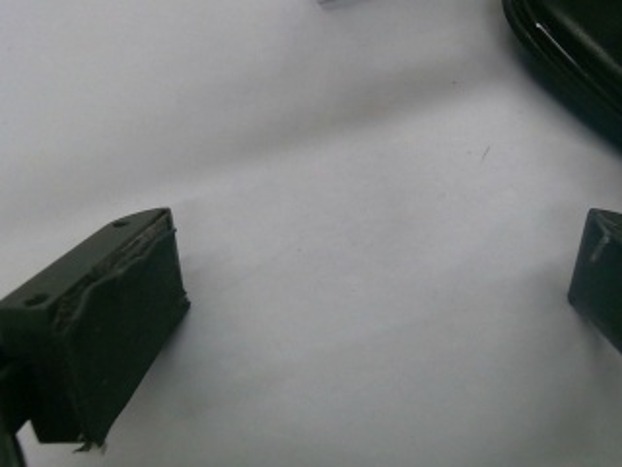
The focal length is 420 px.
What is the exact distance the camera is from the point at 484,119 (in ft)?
0.37

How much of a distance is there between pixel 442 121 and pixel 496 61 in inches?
1.10

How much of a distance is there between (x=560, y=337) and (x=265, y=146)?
88 mm

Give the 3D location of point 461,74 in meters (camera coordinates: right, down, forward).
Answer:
(0.044, -0.046, 0.120)

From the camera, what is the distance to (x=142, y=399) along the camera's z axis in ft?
0.31

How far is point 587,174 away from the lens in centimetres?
10.5

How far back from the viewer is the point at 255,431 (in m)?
0.09

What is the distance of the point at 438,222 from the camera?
10.4 centimetres

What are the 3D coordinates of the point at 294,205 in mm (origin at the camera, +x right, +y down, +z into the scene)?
(-4, -7, 109)

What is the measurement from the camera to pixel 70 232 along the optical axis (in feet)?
0.37

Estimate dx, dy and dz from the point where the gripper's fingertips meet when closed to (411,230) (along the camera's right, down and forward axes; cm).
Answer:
(0.5, -0.3, -0.6)

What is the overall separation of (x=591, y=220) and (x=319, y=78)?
0.267 feet

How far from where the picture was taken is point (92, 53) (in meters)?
0.13

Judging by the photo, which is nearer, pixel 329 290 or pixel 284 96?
pixel 329 290

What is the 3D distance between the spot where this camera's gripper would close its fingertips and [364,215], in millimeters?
10

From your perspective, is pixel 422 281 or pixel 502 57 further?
pixel 502 57

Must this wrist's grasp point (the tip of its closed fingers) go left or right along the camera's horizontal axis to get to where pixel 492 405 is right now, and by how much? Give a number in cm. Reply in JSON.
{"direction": "right", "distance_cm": 1.9}

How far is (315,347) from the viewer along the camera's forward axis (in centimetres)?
9.6

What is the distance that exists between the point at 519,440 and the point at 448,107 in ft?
0.28

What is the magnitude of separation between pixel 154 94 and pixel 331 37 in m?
0.06

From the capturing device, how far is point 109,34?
0.14 meters

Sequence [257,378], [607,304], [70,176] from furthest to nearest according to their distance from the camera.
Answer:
[70,176]
[257,378]
[607,304]

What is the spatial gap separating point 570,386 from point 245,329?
2.92 inches

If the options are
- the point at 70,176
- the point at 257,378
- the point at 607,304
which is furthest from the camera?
the point at 70,176

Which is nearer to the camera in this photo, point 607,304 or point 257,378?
point 607,304

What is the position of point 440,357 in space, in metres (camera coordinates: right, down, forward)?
(0.029, 0.028, 0.093)

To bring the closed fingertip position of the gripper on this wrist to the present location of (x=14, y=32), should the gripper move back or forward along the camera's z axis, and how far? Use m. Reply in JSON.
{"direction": "forward", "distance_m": 0.029}
